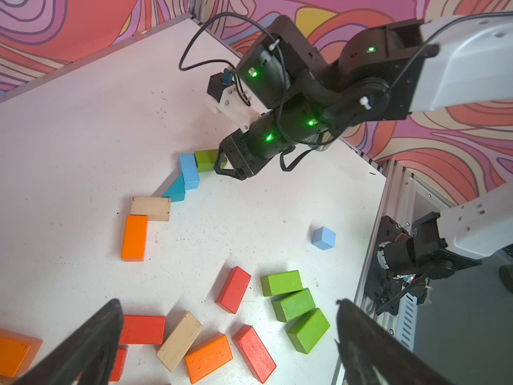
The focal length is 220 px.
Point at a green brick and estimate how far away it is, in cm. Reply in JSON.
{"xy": [312, 325], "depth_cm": 33.5}
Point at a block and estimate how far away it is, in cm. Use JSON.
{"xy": [171, 353], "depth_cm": 27.0}
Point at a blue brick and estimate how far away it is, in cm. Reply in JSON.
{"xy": [324, 237], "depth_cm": 40.8}
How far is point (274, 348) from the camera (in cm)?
33.2
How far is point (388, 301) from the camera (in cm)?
41.2
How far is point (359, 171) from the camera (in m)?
0.560
